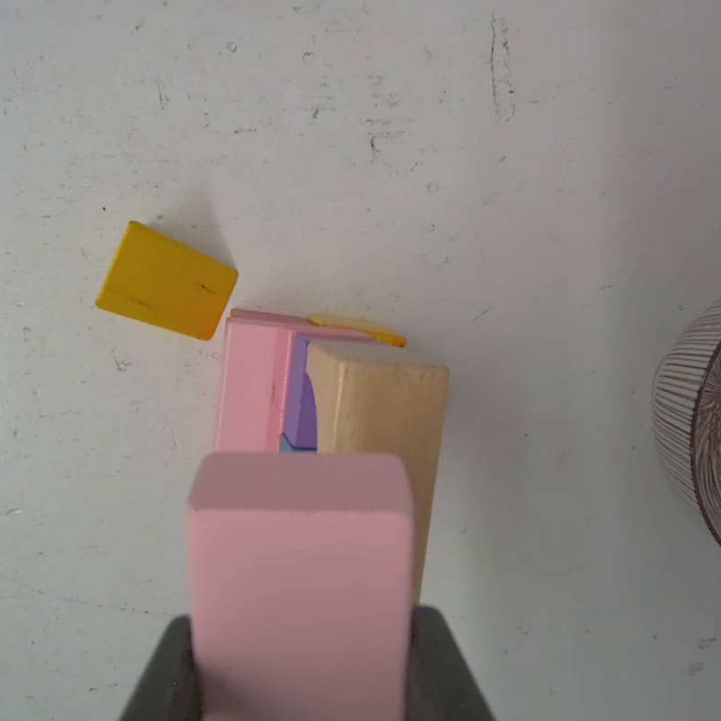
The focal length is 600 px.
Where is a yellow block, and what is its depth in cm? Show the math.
Location: (170, 288)
Edges: (152, 324), (185, 246)
Size in the image = sqrt((185 - 152)^2 + (324 - 246)^2) = 85 px
True size ≈ 2.9 cm
Depth = focal length * true size / size in the image = 600 * 2.9 / 85 = 20.5 cm
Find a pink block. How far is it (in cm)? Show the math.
Location: (297, 525)
Edges: (193, 639), (409, 639)
Size in the image = 409 - 193 = 216 px
True size ≈ 2.8 cm
Depth = focal length * true size / size in the image = 600 * 2.8 / 216 = 7.8 cm
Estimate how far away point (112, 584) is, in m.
0.24
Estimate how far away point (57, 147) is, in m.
0.23
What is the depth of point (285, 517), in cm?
7.5
